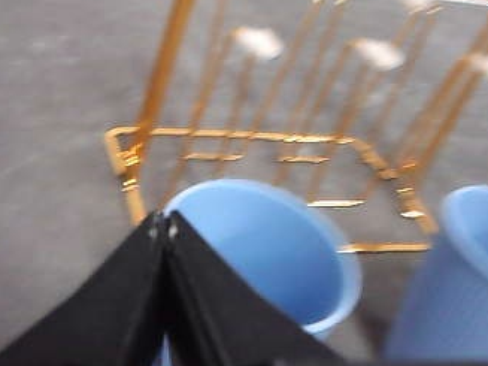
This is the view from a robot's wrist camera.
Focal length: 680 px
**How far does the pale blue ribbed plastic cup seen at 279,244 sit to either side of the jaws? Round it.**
Right 2 in.

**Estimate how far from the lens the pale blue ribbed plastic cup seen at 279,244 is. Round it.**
Approximately 12 in.

